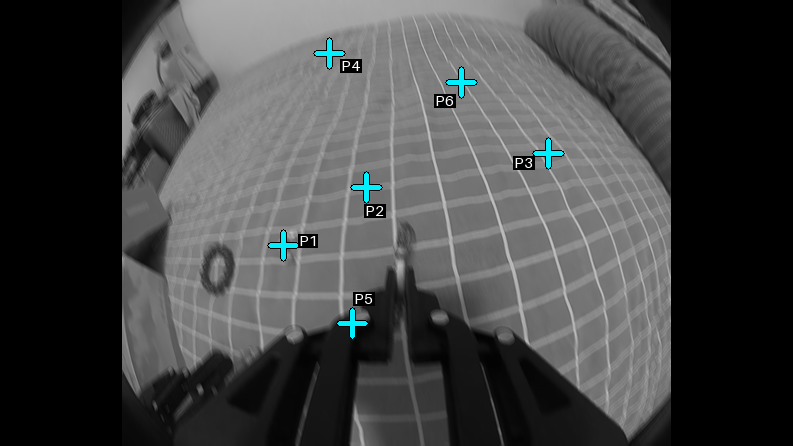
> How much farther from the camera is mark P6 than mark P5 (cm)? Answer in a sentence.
From the viewpoint, mark P6 is farther than mark P5 by approximately 27.7 centimeters.
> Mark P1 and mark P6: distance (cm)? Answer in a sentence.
The estimated distance from mark P6 to mark P1 is 41.9 centimeters.
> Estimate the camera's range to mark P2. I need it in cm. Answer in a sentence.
In camera coordinates, mark P2 has a depth of 22.5 centimeters.
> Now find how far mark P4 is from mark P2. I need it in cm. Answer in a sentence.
A straight line from mark P2 to mark P4 would be 62.6 centimeters long.
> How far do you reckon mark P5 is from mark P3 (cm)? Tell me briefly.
Straight-line distance, mark P5 to mark P3: 29.9 centimeters.
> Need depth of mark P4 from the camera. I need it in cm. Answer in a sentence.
From the lens, mark P4 is about 50.1 centimeters away.
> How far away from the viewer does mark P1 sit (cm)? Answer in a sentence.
From where the picture was taken, mark P1 is about 19.6 centimeters away.
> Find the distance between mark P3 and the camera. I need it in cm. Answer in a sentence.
From the viewpoint of this photo, mark P3 is 22.6 centimeters away.
